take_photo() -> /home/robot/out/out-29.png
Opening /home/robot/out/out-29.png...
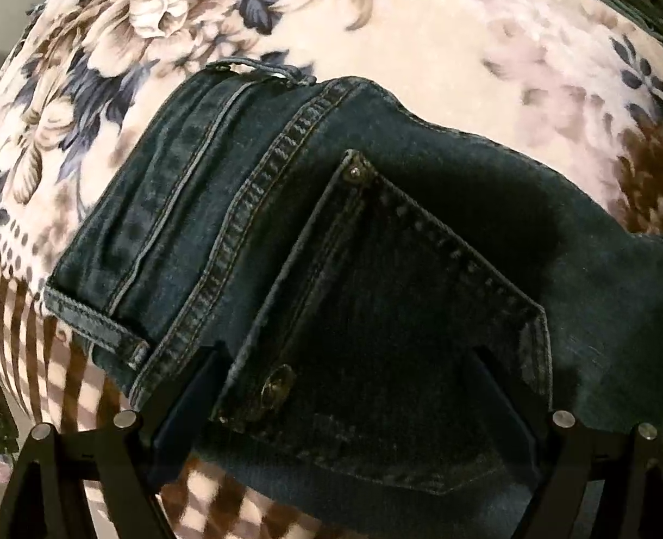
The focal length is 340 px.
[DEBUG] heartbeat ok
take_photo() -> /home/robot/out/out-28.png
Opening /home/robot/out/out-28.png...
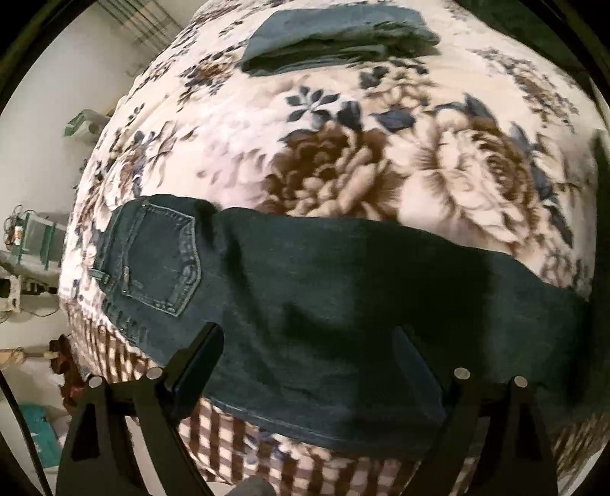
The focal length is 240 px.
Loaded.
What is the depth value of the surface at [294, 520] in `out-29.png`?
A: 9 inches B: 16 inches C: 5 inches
C
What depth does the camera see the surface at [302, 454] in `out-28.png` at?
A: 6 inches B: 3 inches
A
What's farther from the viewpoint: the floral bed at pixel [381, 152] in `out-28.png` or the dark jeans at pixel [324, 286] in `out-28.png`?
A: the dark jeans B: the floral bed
B
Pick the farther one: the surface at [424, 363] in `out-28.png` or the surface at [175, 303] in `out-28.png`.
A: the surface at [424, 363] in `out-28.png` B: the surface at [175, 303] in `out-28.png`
B
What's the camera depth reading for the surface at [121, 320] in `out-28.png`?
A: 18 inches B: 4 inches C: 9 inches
C
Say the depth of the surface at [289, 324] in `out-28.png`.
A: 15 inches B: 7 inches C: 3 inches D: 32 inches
B
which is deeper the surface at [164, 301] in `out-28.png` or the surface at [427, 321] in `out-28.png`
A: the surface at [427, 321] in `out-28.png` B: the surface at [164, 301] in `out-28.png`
B
